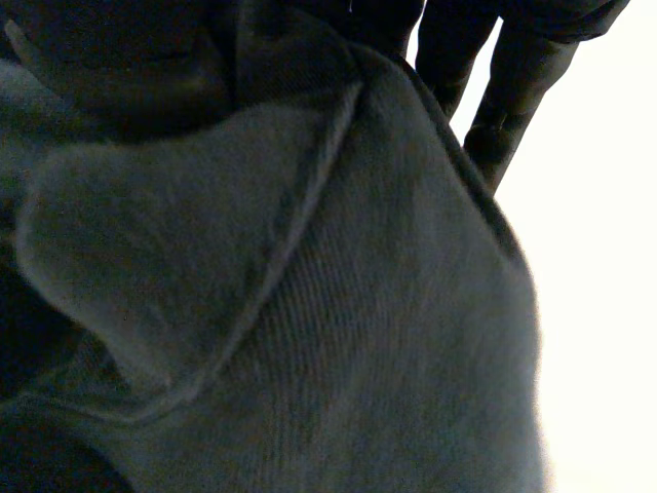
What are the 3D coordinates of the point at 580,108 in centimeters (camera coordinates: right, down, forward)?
(41.0, -21.6, 64.3)

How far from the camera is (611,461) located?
55.7 centimetres

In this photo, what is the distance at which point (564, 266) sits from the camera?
593 millimetres

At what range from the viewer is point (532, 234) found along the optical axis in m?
0.593

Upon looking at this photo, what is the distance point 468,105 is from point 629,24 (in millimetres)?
350

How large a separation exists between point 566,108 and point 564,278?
0.273m

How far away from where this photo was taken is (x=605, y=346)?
0.584 metres

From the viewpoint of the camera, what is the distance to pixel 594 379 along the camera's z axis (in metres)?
0.573

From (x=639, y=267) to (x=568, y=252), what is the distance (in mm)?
123

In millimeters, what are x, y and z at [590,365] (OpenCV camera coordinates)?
(382, 175, 576)

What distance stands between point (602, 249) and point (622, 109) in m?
0.242

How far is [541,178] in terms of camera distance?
61.0 cm

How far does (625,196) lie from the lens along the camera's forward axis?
2.067 feet

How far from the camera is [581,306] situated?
588 millimetres

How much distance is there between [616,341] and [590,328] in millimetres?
45

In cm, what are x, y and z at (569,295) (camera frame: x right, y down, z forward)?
(35.7, 7.6, 58.7)

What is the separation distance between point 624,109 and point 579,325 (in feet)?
1.204

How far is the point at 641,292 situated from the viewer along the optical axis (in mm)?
607
